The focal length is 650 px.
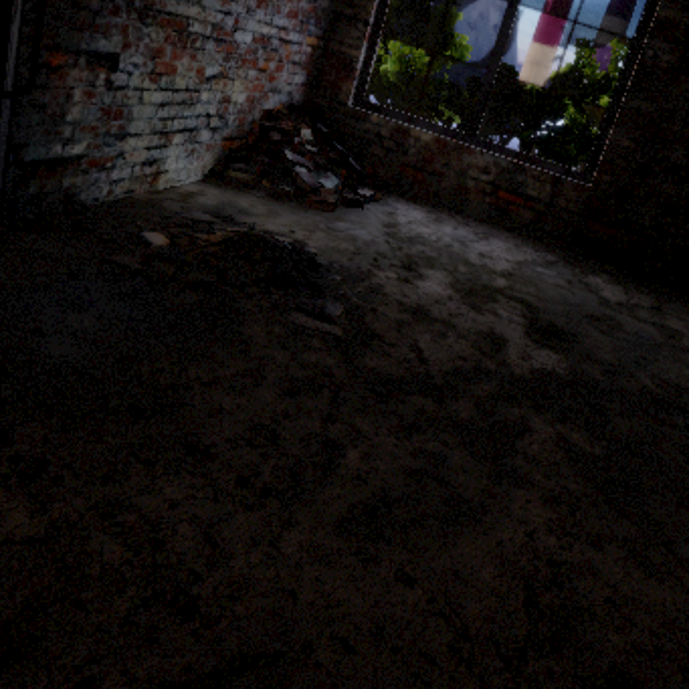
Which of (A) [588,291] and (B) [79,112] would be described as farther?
(A) [588,291]

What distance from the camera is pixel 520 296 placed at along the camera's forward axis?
15.1ft

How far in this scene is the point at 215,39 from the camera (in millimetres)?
4521

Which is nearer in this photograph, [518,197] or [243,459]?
[243,459]

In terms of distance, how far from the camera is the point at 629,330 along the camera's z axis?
4526 mm

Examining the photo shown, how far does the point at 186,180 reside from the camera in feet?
16.3

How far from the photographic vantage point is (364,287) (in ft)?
13.0

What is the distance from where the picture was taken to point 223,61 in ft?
15.5

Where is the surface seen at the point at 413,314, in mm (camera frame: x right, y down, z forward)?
(414, -188, 3788)

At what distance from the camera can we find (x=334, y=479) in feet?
7.58

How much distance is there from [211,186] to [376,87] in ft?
59.9

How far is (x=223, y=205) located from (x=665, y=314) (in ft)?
12.1

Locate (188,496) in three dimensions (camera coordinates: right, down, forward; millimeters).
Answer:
(-445, 435, 2104)

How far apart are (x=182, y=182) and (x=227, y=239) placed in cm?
143

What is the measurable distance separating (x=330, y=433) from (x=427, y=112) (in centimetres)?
2279

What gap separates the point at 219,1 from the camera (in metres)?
4.37

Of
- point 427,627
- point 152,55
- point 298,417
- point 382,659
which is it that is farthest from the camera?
point 152,55

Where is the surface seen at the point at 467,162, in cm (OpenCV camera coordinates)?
(125, -185, 627)

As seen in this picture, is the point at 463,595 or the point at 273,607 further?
the point at 463,595

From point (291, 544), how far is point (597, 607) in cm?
96

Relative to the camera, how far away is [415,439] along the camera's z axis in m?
2.64

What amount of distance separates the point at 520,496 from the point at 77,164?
3.01 m

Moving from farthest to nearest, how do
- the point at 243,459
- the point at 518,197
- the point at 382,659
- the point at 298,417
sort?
the point at 518,197 → the point at 298,417 → the point at 243,459 → the point at 382,659
